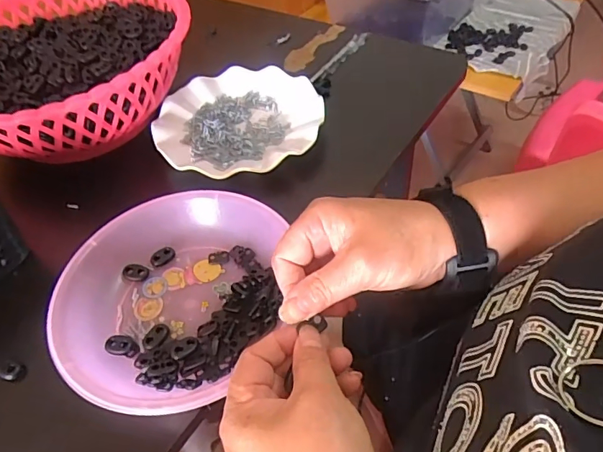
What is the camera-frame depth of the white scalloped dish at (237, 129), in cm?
52.4
